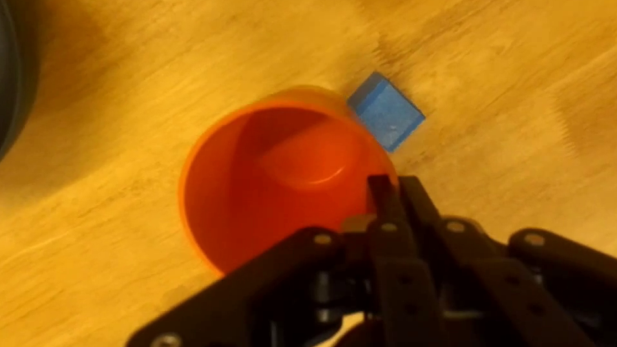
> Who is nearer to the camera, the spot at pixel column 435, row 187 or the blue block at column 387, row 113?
the blue block at column 387, row 113
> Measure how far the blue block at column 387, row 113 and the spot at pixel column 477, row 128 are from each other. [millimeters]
73 millimeters
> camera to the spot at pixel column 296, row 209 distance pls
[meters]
0.243 meters
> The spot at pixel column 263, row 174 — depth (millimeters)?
251 millimeters
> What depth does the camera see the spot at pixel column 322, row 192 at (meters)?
0.252 meters
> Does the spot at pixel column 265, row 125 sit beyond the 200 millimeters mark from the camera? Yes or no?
yes
